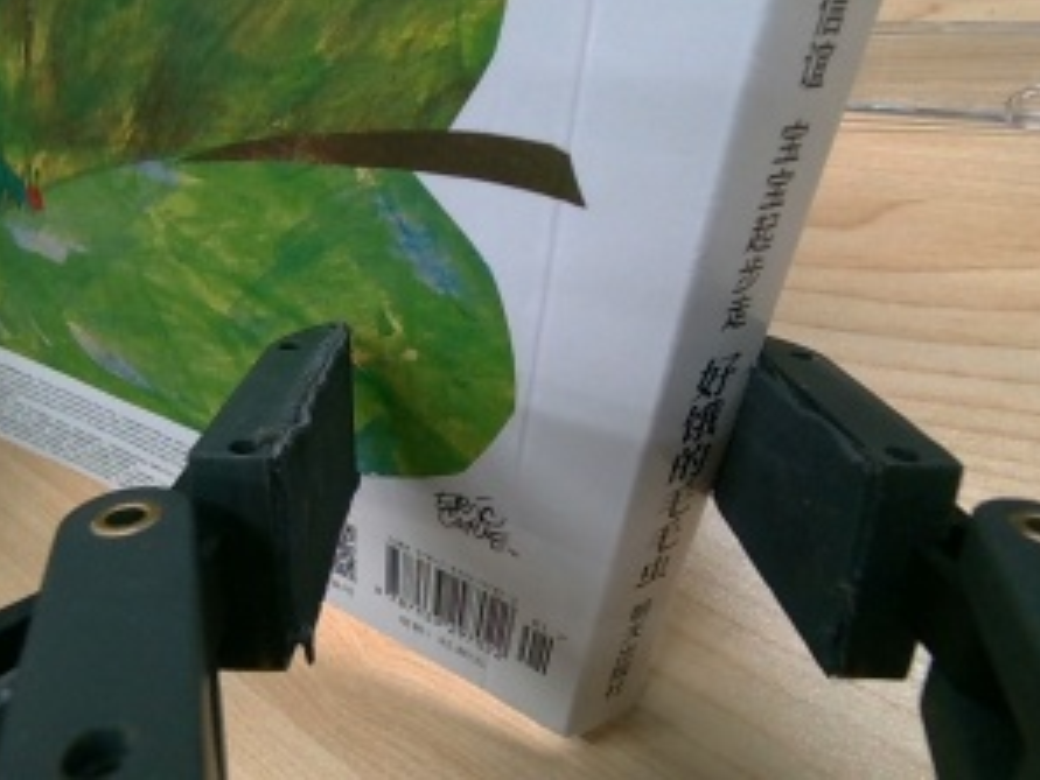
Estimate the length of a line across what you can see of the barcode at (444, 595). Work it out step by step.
Physical size ≈ 2.2 cm
Edge pixels: (386, 562), (514, 634)
Size in the image = √((514 − 386)² + (634 − 562)²) = 147 px
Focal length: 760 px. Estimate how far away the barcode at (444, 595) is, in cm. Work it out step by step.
Depth = focal length × physical size / size in the image = 760 × 2.2 / 147 = 11.4 cm
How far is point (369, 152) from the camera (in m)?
0.079
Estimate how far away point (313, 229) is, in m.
0.087
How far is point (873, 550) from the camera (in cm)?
6.9
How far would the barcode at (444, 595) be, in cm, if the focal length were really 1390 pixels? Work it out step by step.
Depth = focal length × physical size / size in the image = 1390 × 2.2 / 147 = 20.8 cm
